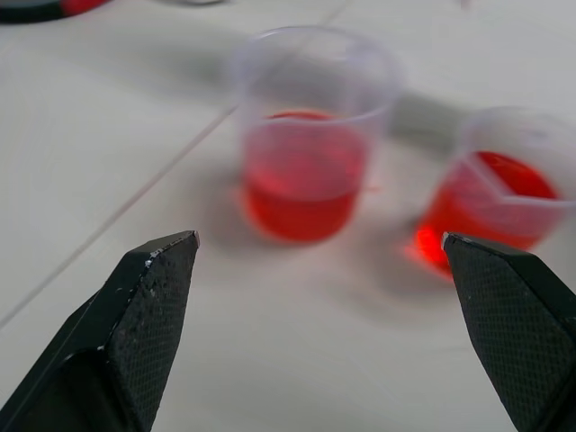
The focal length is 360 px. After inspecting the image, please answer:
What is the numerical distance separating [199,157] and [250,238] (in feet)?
0.292

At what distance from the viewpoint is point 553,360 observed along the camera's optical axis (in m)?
0.060

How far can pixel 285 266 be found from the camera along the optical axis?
0.236m

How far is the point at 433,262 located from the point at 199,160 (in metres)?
0.191

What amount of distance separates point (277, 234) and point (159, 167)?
0.117 meters

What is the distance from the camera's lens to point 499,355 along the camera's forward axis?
0.075 metres

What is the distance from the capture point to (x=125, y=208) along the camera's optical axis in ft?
0.854

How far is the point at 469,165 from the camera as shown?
19.1 centimetres

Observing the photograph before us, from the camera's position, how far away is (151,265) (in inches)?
2.75

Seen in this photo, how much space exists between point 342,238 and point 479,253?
0.549 ft

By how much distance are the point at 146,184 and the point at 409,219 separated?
20.0 cm

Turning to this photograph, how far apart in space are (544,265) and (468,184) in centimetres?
13.0

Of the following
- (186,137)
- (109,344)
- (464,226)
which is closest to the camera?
(109,344)

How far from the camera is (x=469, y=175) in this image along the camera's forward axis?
0.190 meters

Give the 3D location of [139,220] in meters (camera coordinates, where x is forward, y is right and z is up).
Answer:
(0.253, -0.107, -0.003)

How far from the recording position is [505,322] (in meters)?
0.074

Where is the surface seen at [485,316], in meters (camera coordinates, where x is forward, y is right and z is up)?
(0.081, 0.045, -0.023)

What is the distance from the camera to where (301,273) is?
0.234 metres

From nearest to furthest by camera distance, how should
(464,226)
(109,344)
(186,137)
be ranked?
(109,344) → (464,226) → (186,137)

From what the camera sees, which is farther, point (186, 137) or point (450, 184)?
point (186, 137)

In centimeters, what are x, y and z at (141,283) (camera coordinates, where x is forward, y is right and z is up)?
(6.5, -2.7, -1.2)

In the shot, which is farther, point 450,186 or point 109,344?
point 450,186

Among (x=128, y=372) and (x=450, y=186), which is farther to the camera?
(x=450, y=186)
